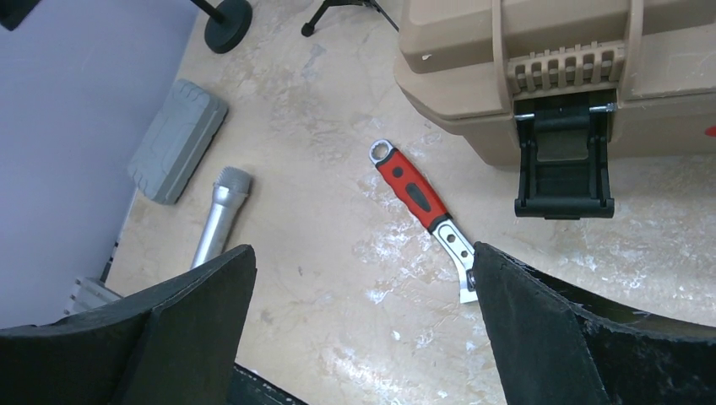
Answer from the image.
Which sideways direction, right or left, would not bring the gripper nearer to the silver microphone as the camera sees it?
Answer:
right
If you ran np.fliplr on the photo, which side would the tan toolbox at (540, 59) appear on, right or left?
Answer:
left
